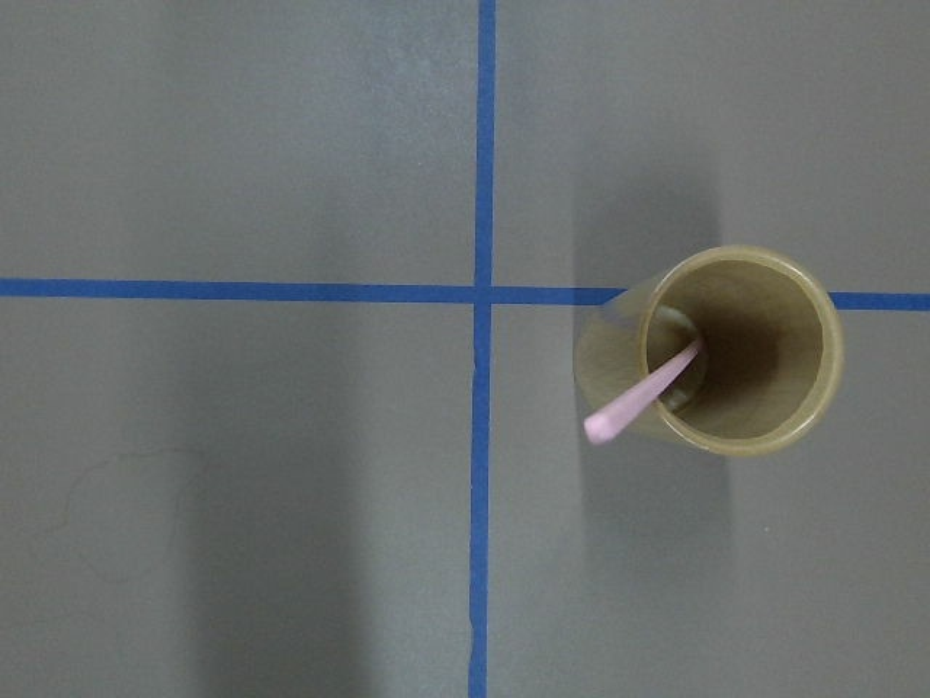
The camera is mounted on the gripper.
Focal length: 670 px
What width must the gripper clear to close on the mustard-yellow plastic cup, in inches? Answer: 3.1 inches
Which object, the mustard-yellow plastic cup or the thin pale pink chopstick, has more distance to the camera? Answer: the mustard-yellow plastic cup
